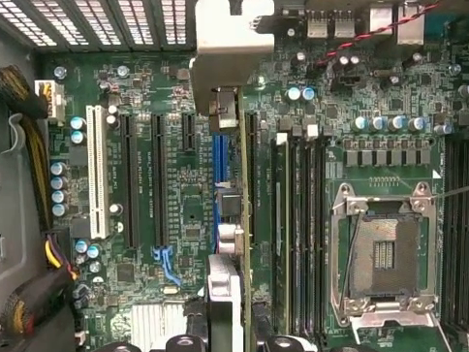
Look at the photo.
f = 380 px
> Tell me how far into the scene the motherboard at pixel x=138, y=107 sits, measured from the camera.
A. 55 cm
B. 118 cm
C. 26 cm
D. 12 cm
C. 26 cm
> What's the camera's distance to the open CPU socket at pixel x=384, y=246?
A. 16 cm
B. 27 cm
B. 27 cm
> Quick one: is the open CPU socket at pixel x=384, y=246 under 20 cm wide?
A. No
B. Yes
B. Yes
> Estimate the true distance between the open CPU socket at pixel x=384, y=246 and the motherboard at pixel x=138, y=107.
A. 29 cm
B. 20 cm
C. 44 cm
B. 20 cm
